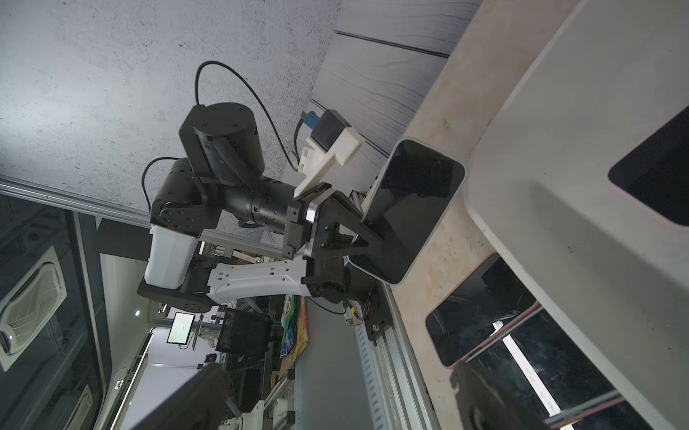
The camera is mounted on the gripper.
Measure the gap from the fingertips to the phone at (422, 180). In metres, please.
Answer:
0.193 m.
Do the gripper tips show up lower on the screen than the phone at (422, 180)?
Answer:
Yes.
